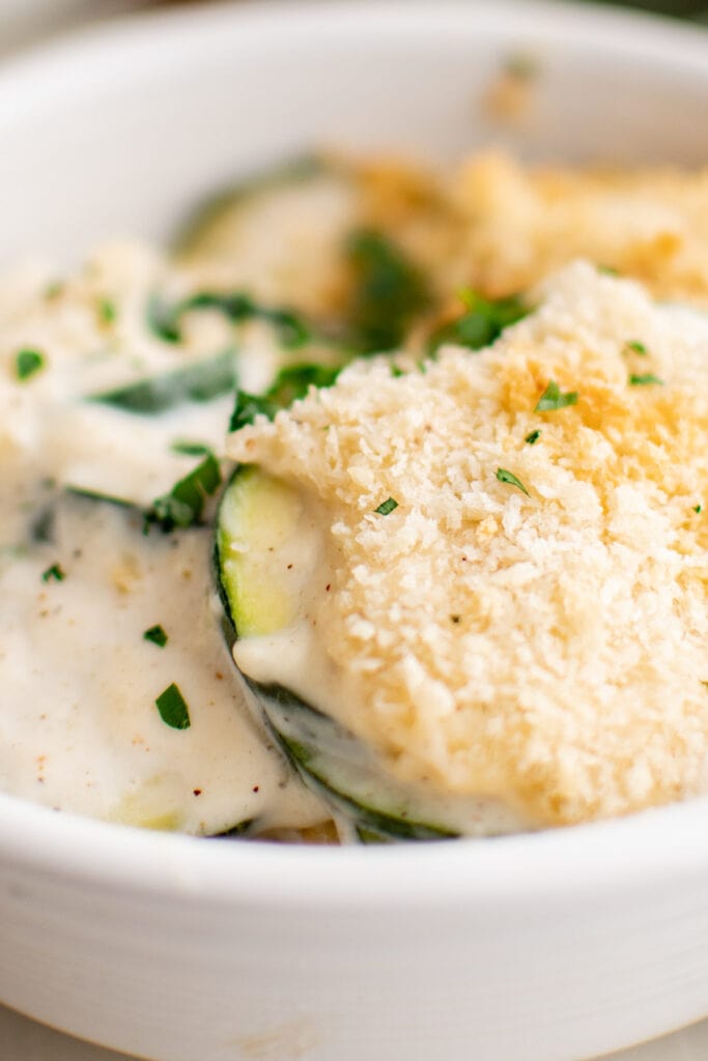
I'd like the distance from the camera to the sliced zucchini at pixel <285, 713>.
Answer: I'd say 17.5 cm.
